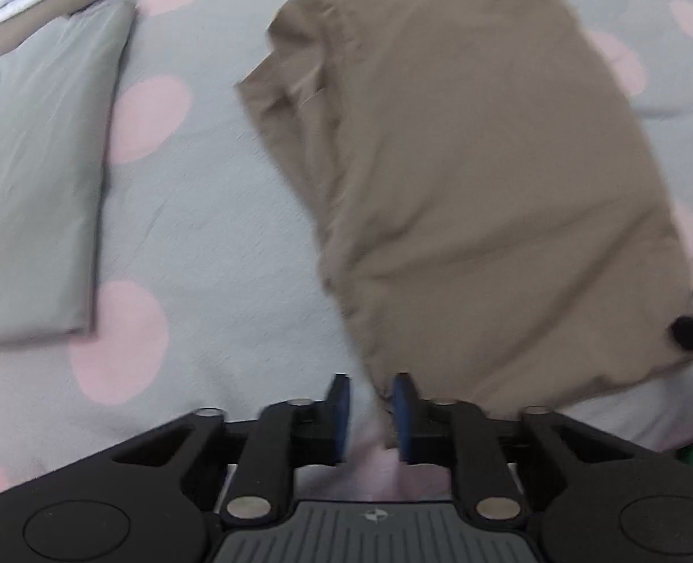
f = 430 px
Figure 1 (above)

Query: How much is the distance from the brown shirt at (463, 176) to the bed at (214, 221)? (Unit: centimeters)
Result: 13.3 cm
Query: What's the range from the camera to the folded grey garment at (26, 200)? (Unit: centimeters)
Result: 21.9 cm
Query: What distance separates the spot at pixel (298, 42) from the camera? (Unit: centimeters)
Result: 21.3 cm
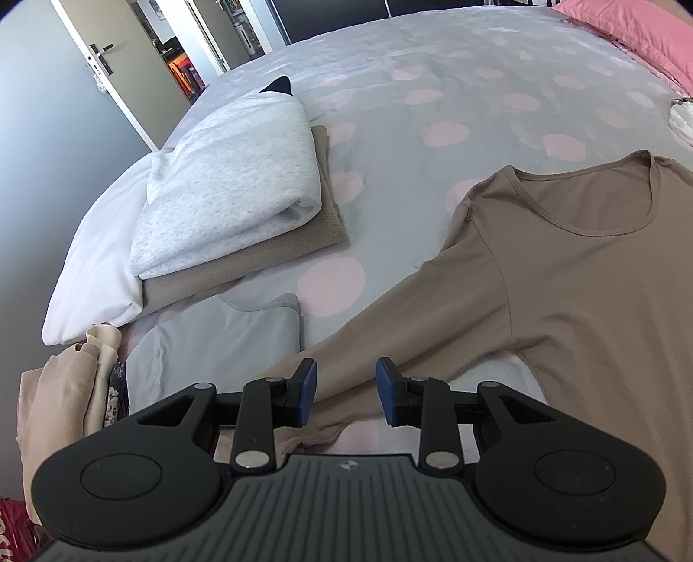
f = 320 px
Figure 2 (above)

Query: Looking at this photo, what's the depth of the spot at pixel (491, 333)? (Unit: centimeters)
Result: 23.9 cm
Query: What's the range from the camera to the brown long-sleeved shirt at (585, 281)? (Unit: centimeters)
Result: 23.6 cm
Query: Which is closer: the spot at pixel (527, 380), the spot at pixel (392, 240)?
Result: the spot at pixel (527, 380)
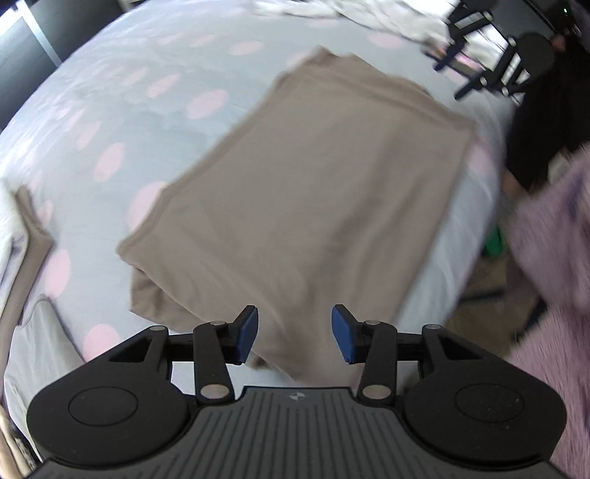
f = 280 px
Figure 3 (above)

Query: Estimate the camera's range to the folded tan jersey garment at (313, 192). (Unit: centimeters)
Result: 25.2 cm
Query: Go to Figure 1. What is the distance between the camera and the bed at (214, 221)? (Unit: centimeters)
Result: 22.4 cm
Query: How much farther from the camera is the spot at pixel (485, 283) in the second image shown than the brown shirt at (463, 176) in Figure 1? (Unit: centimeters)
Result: 6.2 cm
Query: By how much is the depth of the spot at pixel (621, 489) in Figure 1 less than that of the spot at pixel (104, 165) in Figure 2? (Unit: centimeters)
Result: 126.4 cm
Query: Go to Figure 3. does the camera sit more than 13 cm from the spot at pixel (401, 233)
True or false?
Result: true
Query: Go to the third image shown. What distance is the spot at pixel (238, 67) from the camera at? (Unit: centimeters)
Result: 37.8 cm
